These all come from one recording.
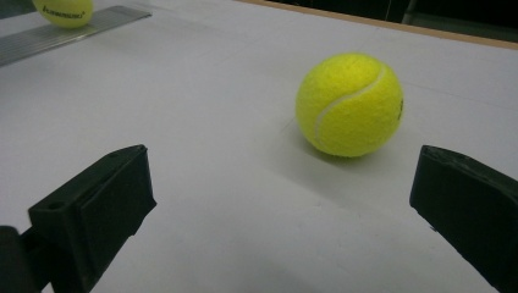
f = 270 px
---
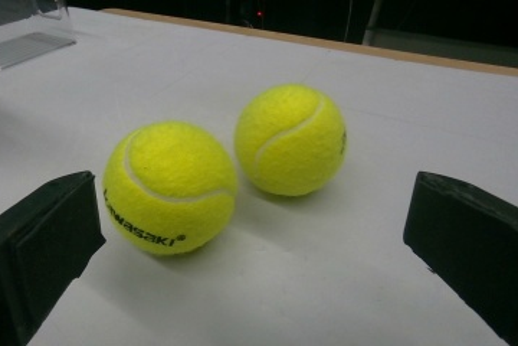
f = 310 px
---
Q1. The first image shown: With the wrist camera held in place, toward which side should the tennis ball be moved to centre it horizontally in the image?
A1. Left.

